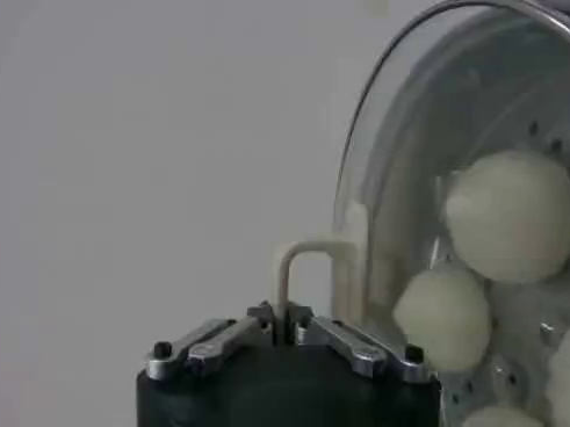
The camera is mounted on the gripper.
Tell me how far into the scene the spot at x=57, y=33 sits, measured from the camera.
47 cm

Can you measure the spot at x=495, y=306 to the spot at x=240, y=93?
38 cm

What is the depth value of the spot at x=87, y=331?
53 cm

